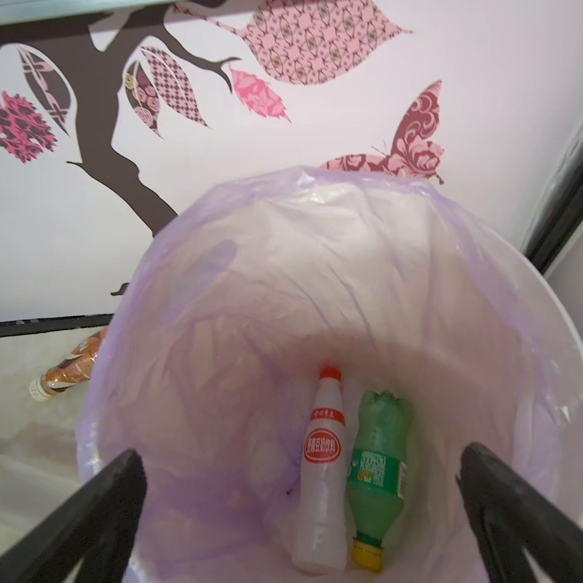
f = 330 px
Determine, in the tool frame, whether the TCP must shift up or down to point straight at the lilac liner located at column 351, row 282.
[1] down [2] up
1
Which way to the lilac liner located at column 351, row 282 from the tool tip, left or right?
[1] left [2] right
2
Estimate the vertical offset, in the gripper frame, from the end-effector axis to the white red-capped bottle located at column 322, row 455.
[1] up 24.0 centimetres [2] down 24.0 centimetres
2
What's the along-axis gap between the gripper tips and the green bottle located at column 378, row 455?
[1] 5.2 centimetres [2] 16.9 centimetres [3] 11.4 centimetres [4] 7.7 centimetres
2
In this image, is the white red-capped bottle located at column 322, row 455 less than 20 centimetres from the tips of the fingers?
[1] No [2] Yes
1
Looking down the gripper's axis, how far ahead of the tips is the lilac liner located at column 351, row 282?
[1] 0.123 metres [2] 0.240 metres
2
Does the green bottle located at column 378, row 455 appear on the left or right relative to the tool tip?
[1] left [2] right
2
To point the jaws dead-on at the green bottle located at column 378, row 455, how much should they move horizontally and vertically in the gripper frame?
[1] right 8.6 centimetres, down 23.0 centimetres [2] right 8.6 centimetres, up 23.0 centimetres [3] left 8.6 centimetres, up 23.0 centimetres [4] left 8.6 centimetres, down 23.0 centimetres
1
